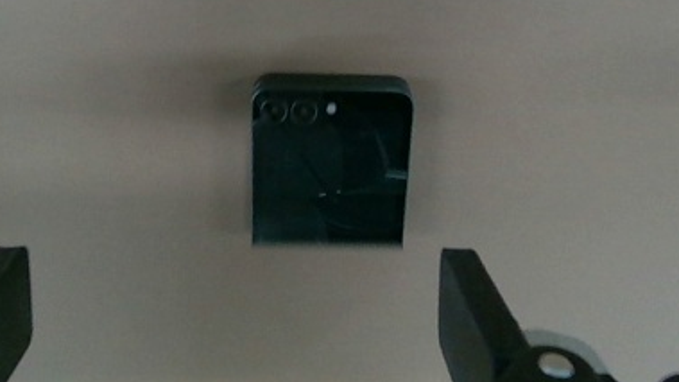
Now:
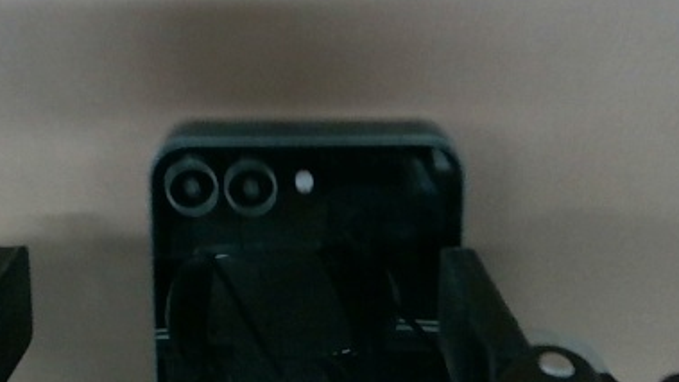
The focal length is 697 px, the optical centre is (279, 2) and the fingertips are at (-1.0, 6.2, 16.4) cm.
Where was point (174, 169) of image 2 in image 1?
[263, 101]
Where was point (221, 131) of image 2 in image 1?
[285, 77]
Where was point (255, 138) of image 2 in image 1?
[304, 85]
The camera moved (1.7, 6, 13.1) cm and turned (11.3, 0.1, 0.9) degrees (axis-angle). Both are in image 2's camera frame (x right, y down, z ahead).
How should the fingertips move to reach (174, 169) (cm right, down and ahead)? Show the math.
Same point in image 1: (263, 101)
Lens distortion: small
Without the rotation = (263, 101) rotated by (-11.3, -0.1, -0.9) degrees = (264, 248)
Disparity in x = 264 - 174 = 90 px
Pixels from centre = 264 - 279 = -15 px
Depth = (focal length * move right - pixels from centre * move ahead) / disparity = (697 * 1.7 - (-15) * 13.1) / 90 = (1184.9 - (-196.5)) / 90 = 1381.4 / 90 = 15.3 cm
Right of the camera = (x - centre x) * depth / focal length = (174 - 279) * 15.3 / 697 = -2.3 cm
Down from the camera = (y - centre y) * depth / focal length = (169 - 2) * 15.3 / 697 = 3.7 cm
Offset = (right, down, depth) - fingertips = (-2.3, 3.7, 15.3) - (-1.0, 6.2, 16.4) = (-1.3, -2.5, -1.1) cm
Between the fingers? no
